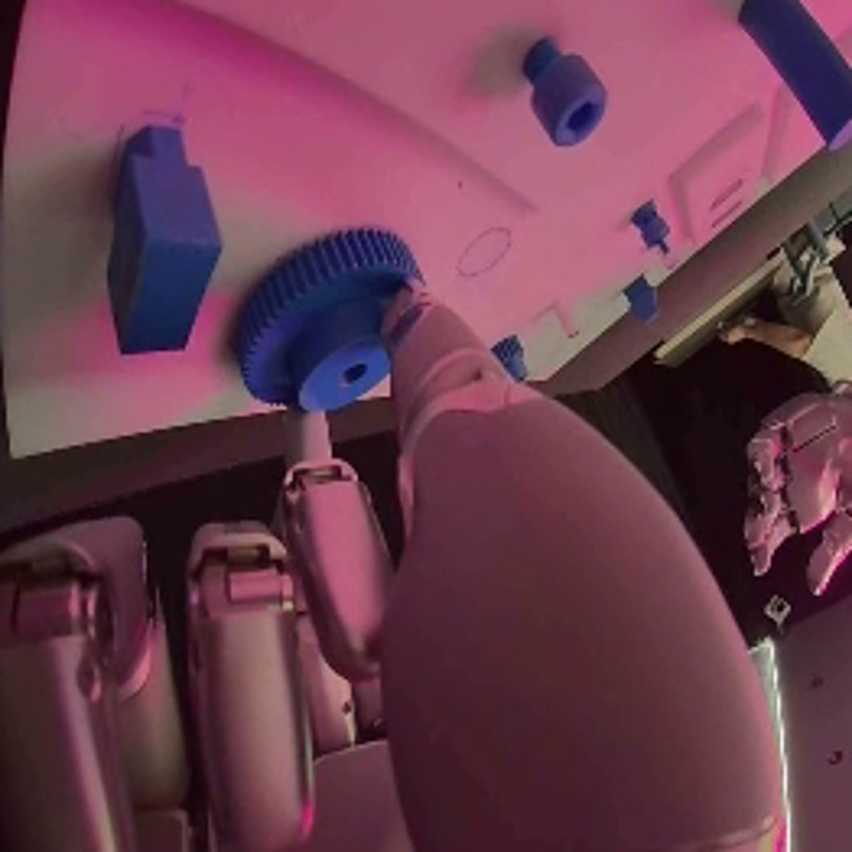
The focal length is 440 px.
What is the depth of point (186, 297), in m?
0.064
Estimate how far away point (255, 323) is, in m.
0.113
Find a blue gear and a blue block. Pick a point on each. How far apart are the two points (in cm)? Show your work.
Blue gear: pixel (330, 323), depth: about 11.7 cm
Blue block: pixel (164, 239), depth: about 5.4 cm
Gap across the image: about 1.3 cm
Depth gap = 11.7 - 5.4 = 6.3 cm
Straight-line distance = sqrt(gap across the image^2 + depth gap^2) = sqrt(1.3^2 + 6.3^2) = 6.4 cm
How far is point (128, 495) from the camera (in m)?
0.173
